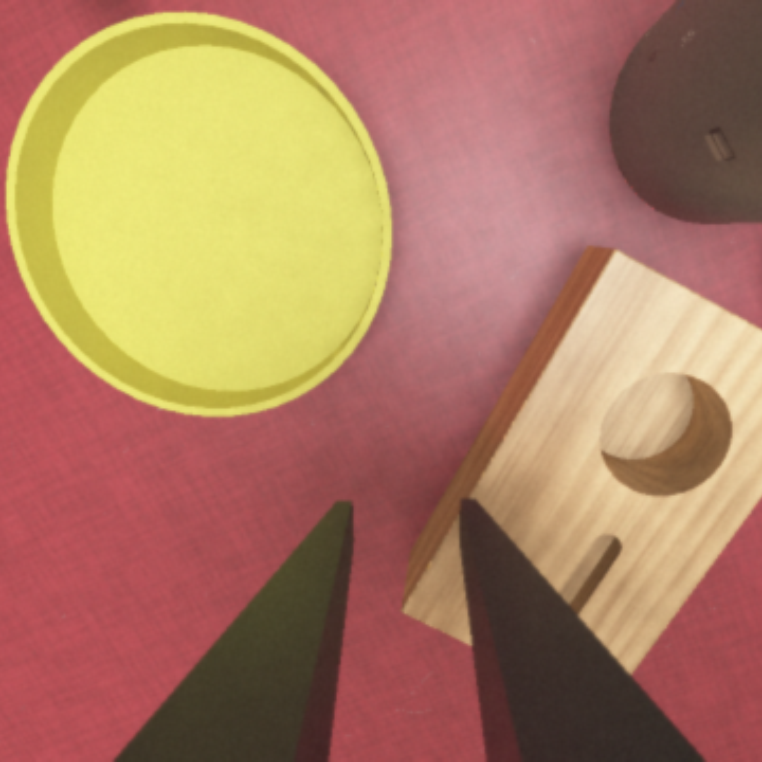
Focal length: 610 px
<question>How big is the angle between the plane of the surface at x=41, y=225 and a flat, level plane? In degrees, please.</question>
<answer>82 deg.</answer>
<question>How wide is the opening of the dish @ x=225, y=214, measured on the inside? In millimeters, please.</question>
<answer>115 millimeters.</answer>
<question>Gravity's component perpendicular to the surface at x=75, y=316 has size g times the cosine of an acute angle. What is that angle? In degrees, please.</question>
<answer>81 deg.</answer>
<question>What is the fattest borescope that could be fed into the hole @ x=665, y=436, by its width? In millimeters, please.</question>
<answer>38 millimeters.</answer>
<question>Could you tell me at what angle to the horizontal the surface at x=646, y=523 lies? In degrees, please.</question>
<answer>0 deg.</answer>
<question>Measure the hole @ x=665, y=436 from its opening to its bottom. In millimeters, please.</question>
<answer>31 millimeters.</answer>
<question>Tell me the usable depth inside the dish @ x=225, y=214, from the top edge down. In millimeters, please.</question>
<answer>15 millimeters.</answer>
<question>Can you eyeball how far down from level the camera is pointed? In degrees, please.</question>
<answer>74 deg.</answer>
